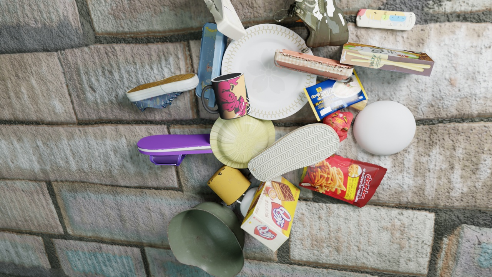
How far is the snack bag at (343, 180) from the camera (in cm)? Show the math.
Endpoints: (304, 167), (375, 192)
Actual span ≈ 20.8 cm
Span in pixels = √((375 − 304)² + (192 − 167)²) = 75 px
Focal length ≈ 350 px
Distance = focal length × actual span ÷ span in pixels = 350 × 20.8 ÷ 75 = 97.1 cm
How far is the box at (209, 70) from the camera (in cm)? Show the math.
Endpoints: (215, 23), (206, 98)
Actual span ≈ 19.9 cm
Span in pixels = √((215 − 206)² + (98 − 23)²) = 76 px
Distance = focal length × actual span ÷ span in pixels = 350 × 19.9 ÷ 76 = 91.6 cm
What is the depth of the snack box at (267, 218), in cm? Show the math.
Endpoints: (288, 180), (260, 241)
Actual span ≈ 18.3 cm
Span in pixels = √((288 − 260)² + (241 − 180)²) = 67 px
Distance = focal length × actual span ÷ span in pixels = 350 × 18.3 ÷ 67 = 95.6 cm
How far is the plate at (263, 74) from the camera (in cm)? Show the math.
Endpoints: (269, 23), (269, 120)
Actual span ≈ 24.3 cm
Span in pixels = 120 − 23 = 97 px
Distance = focal length × actual span ÷ span in pixels = 350 × 24.3 ÷ 97 = 87.7 cm
